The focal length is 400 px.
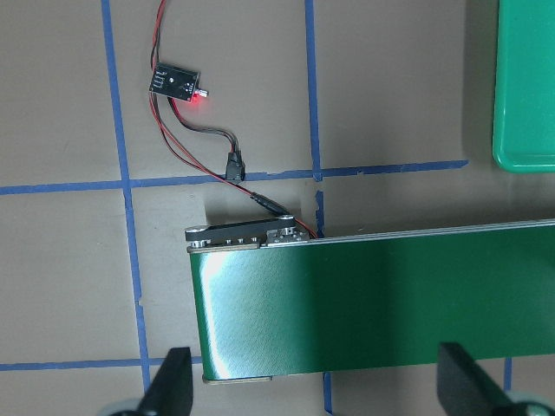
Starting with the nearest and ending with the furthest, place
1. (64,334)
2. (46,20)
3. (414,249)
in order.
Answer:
(414,249), (46,20), (64,334)

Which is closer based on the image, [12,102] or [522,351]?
[522,351]

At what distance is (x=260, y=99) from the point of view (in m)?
0.489

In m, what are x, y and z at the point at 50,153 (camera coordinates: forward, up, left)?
(0.501, 0.070, 0.286)

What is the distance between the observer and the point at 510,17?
0.454 m

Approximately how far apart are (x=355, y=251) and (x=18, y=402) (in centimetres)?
50.5

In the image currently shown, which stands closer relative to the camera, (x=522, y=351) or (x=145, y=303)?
(x=522, y=351)

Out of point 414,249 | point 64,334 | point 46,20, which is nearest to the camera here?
point 414,249

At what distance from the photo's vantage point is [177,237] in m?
0.514

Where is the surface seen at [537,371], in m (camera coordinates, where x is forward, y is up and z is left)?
(0.531, -0.215, -0.341)

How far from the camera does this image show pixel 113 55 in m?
0.484

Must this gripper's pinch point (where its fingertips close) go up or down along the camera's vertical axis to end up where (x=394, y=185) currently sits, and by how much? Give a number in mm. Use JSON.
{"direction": "up", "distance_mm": 87}

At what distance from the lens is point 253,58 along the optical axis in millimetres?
482

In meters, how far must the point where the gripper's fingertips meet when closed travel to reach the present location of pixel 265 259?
0.278

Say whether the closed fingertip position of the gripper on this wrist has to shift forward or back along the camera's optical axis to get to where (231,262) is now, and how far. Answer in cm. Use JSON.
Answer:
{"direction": "forward", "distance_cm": 27.8}

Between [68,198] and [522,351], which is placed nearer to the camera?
[522,351]

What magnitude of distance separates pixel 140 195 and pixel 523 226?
1.457 feet

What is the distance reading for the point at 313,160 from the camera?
0.498 meters

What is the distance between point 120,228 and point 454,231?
0.398 metres

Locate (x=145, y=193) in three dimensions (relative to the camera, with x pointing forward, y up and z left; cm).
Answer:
(50.7, 2.0, 16.9)

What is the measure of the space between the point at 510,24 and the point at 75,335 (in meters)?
0.659

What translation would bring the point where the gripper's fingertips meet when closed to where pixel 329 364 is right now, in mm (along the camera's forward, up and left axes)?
(292, -117, -44)

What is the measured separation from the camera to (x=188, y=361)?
140mm

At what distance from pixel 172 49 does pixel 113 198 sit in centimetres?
19.7

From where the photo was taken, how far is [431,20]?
474 mm

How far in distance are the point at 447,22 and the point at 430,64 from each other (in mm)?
51

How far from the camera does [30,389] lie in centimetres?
54.6
